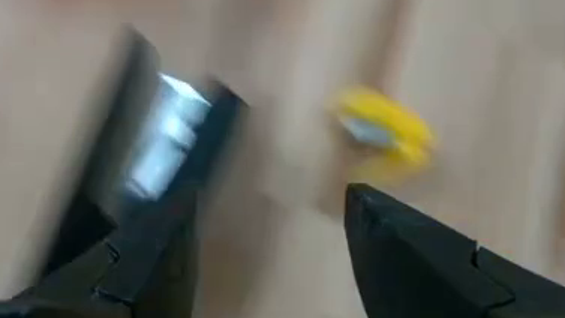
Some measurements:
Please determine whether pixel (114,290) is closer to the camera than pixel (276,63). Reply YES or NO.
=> YES
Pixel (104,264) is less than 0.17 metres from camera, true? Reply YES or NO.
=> YES
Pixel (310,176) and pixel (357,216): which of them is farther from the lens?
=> pixel (310,176)
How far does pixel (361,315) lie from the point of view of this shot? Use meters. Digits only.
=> 0.218
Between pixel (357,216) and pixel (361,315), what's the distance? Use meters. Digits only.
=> 0.132
